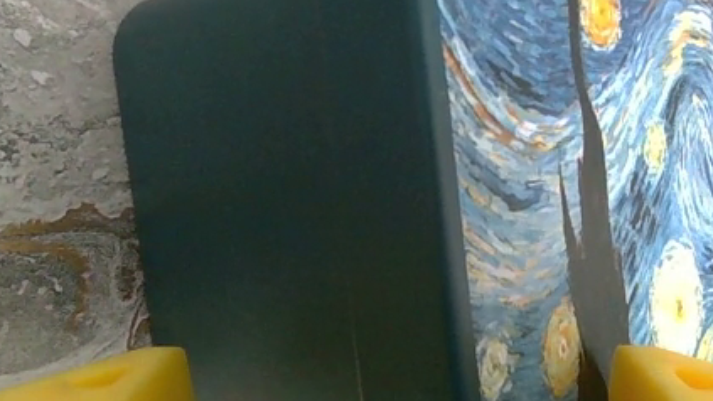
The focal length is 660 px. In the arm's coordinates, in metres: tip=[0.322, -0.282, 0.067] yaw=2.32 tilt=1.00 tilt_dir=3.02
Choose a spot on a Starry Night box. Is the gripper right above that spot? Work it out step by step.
Starry Night box: at (358, 127)
Where the gripper would land: (186, 335)
Gap right in the image ~ -0.018 m, after correcting for the viewing angle (in raw pixels, the point is right of the landing spot)
Gap up in the image ~ 0.033 m
Image right, in the arm's axes = (cos(yaw), sin(yaw)) = (cos(2.32), sin(2.32)) = (-0.681, 0.732)
Image up, in the arm's axes = (-sin(yaw), cos(yaw)) = (-0.732, -0.681)
Move = gap right * image right + gap up * image up = -0.018 * (-0.681, 0.732) + 0.033 * (-0.732, -0.681) = (-0.012, -0.036) m
New position = tip + move = (0.322, -0.282) + (-0.012, -0.036) = (0.310, -0.318) m
Length of the move = sqrt((-0.012)**2 + (-0.036)**2) = 0.038 m
Lined up (within 0.02 m)? 0.038 >= 0.02, so no
